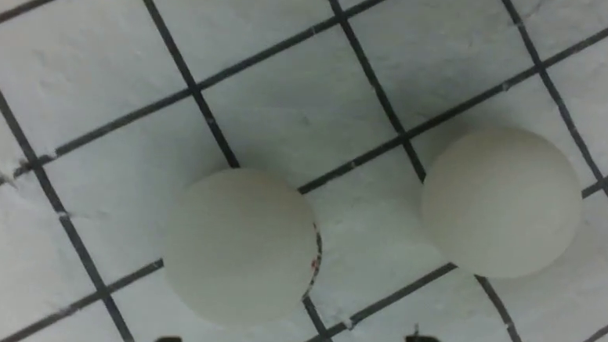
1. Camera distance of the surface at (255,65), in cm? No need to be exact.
20 cm
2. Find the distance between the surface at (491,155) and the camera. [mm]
187 mm
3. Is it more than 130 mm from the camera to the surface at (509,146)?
yes
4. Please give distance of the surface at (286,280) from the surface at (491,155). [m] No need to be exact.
0.06 m
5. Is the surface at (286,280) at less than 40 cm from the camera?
yes
